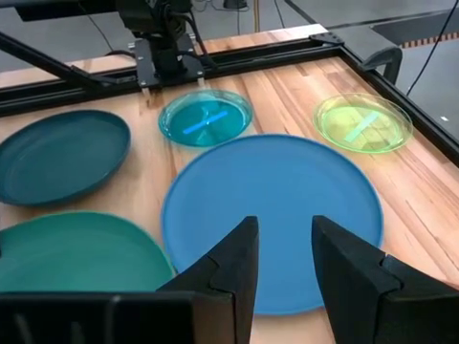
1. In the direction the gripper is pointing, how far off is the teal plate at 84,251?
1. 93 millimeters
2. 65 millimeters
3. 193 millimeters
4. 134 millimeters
3.
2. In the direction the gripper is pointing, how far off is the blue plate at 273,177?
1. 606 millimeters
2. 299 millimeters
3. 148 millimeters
2.
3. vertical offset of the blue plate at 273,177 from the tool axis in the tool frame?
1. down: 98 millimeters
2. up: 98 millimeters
1.
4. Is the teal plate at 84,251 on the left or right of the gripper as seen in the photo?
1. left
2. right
1.
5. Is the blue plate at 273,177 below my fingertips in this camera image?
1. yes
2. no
2.
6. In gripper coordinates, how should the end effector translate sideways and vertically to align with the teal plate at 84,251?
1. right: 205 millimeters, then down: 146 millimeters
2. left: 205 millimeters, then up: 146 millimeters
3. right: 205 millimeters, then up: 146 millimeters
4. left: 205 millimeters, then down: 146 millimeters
4.
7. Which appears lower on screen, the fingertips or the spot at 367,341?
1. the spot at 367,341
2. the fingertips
1.
